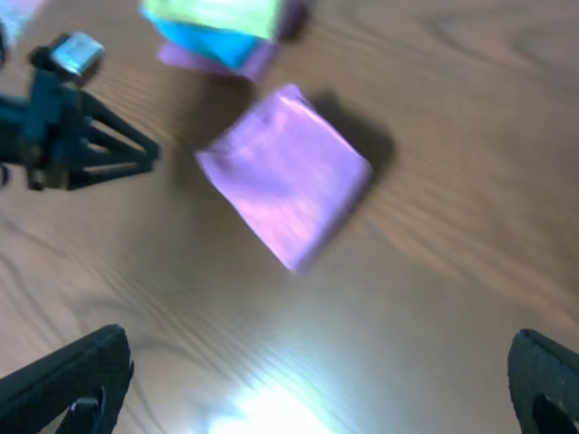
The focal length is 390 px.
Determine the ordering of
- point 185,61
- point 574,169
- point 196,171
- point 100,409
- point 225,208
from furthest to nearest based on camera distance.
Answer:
1. point 185,61
2. point 196,171
3. point 225,208
4. point 574,169
5. point 100,409

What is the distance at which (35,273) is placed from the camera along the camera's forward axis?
0.513 meters

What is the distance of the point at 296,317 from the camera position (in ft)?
1.199

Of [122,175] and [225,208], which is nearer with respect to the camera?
[122,175]

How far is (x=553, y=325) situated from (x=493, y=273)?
0.184 feet

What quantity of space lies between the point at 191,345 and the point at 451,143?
32.2 centimetres

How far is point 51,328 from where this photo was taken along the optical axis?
0.474 m

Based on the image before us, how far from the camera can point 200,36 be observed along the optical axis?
1.529 feet

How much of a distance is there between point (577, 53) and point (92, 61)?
1.461 feet

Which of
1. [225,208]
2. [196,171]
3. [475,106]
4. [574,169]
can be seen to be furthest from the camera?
[196,171]

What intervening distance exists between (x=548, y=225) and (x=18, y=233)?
0.629 meters

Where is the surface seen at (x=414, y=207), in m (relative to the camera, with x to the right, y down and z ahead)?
(0.116, -0.009, 0.358)

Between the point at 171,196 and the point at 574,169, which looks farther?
the point at 171,196

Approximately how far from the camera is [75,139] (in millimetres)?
317

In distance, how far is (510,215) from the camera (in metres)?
0.323

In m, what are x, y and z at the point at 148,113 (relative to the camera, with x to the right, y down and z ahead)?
(-0.188, -0.139, 0.535)

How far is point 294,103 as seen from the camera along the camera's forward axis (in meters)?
0.368

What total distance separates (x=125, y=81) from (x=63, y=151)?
0.311 m

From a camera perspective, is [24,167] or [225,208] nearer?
[24,167]

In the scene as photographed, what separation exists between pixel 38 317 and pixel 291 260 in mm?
336

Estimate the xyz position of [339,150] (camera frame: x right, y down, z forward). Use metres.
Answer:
(0.044, -0.058, 0.339)

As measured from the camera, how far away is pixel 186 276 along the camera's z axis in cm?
42.6

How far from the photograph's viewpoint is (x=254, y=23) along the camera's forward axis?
0.437 m
